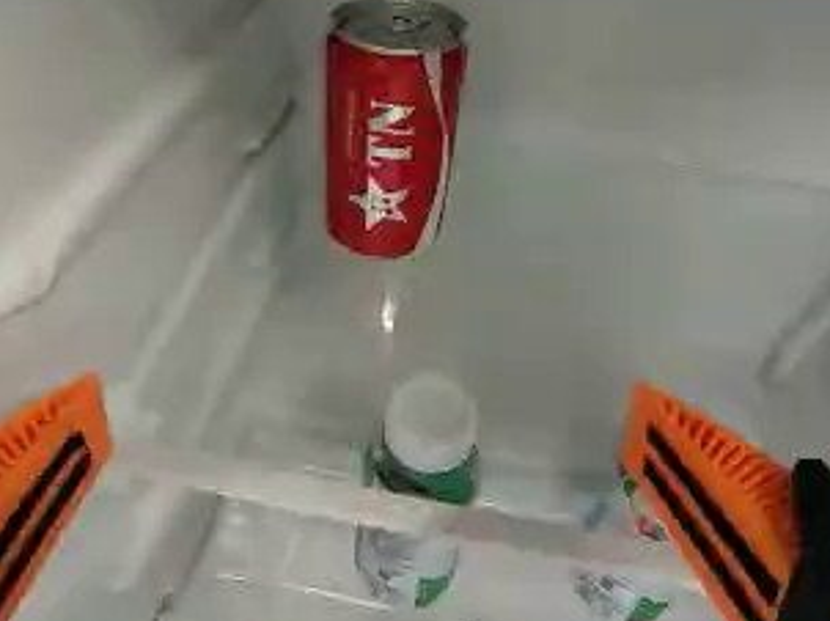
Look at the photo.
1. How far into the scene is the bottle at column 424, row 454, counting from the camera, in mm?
276
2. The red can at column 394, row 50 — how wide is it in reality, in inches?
2.0
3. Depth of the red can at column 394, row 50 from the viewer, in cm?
24.2
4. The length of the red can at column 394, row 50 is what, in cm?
10.9
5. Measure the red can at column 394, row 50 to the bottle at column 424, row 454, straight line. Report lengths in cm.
16.4
